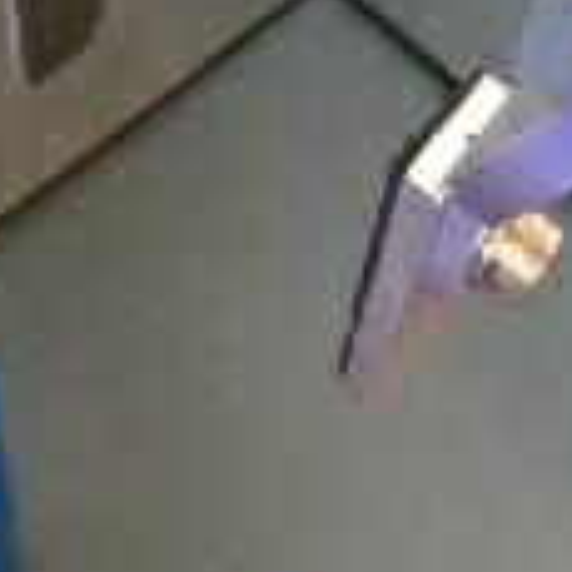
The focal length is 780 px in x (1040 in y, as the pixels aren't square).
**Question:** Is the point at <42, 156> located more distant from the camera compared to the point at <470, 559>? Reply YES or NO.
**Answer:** YES

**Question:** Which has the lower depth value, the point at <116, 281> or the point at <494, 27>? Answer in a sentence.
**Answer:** It looks like the point at <116, 281> is nearer.

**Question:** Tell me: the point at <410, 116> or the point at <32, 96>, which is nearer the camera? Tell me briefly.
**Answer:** The point at <32, 96>.

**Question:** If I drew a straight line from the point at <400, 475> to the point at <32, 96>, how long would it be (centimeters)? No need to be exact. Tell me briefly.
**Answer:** Approximately 20 cm.

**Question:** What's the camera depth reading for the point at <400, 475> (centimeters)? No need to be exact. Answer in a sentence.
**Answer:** I'd say 31 cm.

